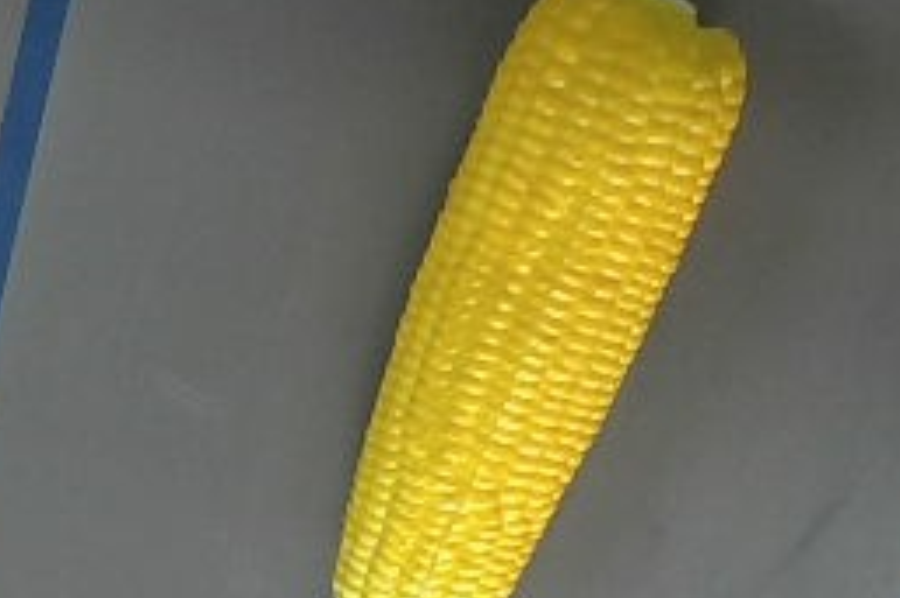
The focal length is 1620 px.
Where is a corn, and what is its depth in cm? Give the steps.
Location: (604, 127)
Endpoints: (401, 318), (608, 405)
Size in the image = sqrt((608 - 401)^2 + (405 - 318)^2) = 225 px
Real size: about 4.8 cm
Distance = focal length * real size / size in the image = 1620 * 4.8 / 225 = 34.6 cm
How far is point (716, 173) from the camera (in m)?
0.37
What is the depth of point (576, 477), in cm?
38.4
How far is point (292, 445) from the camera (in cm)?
39.2
